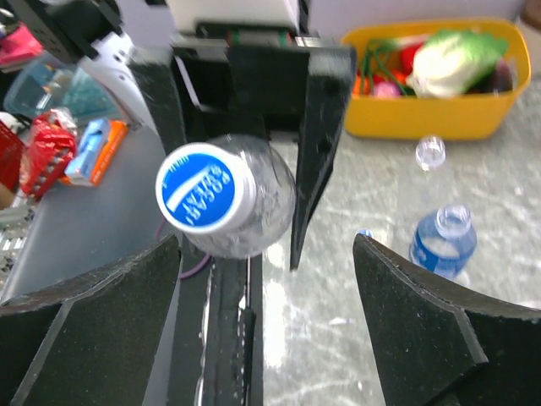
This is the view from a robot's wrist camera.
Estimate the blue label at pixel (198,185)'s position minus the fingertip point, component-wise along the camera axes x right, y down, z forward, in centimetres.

[-2.0, -2.4, -4.1]

